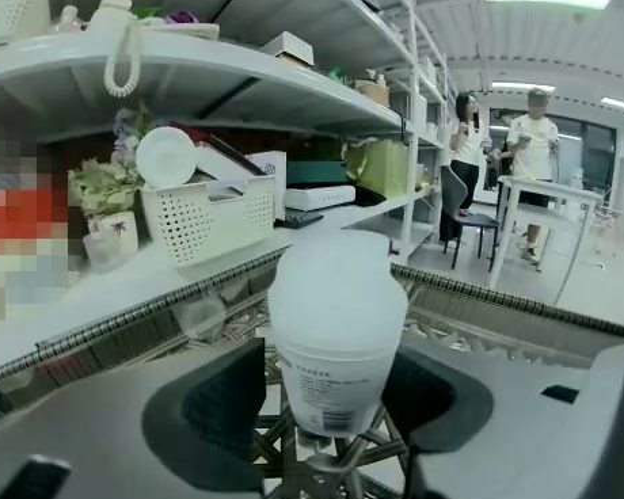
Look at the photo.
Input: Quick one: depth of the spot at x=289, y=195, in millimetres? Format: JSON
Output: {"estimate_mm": 673}
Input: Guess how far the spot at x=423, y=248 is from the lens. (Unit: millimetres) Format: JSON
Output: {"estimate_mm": 1826}
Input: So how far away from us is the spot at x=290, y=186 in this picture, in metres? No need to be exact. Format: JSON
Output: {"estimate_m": 0.69}
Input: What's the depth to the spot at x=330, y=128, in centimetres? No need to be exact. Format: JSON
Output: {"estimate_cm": 108}
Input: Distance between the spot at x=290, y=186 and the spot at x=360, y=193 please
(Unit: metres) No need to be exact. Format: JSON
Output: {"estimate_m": 0.36}
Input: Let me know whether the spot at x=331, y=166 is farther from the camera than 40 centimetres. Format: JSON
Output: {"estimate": true}
